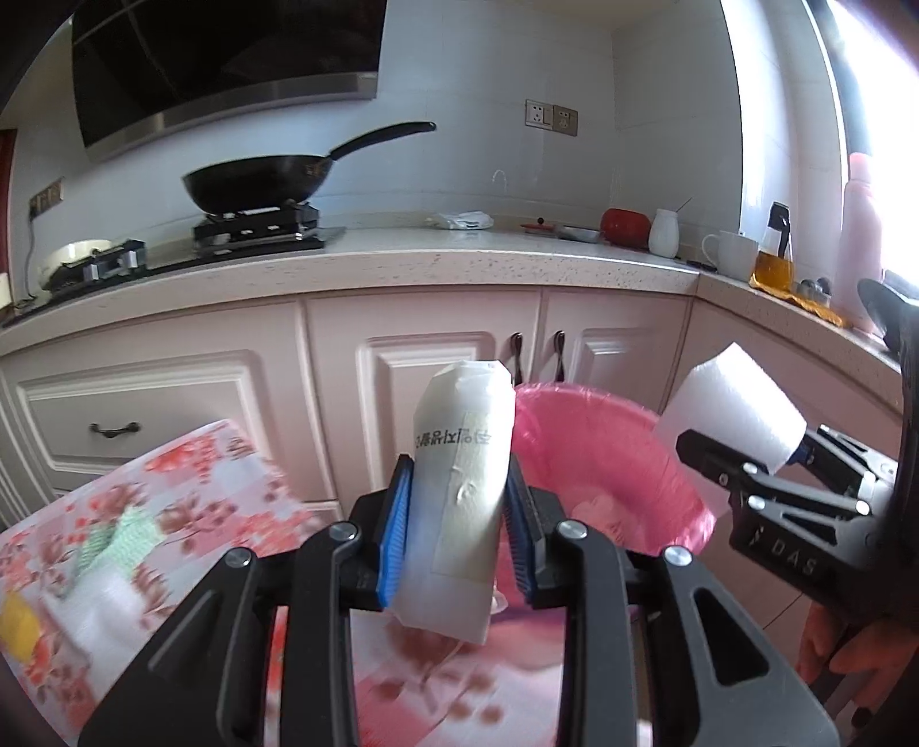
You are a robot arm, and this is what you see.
distance the wok at <259, 183> to the white packet at <464, 416>	22.1 inches
the white packet at <464, 416> width across	1.0 inches
viewer distance to the white packet at <464, 416>	4.3 inches
depth at the wok at <259, 183>	17.3 inches
